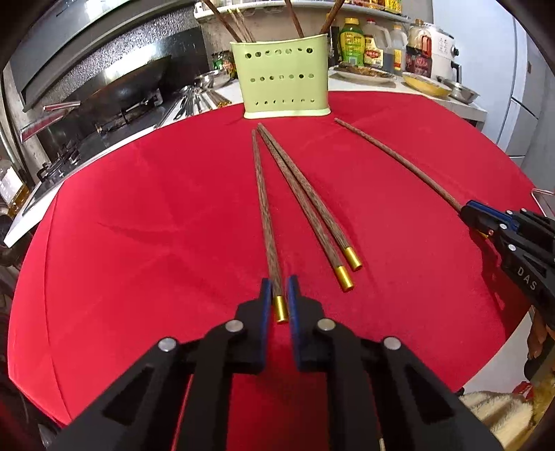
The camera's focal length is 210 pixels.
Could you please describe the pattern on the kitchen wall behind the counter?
Speckled, like granite
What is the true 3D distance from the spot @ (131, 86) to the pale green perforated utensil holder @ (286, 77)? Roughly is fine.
approximately 42 centimeters
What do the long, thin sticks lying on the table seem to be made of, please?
Wood, with gold-coloured ends
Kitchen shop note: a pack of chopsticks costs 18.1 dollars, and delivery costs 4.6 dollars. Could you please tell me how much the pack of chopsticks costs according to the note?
The pack of chopsticks costs 18.1 dollars.
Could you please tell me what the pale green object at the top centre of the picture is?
A utensil holder
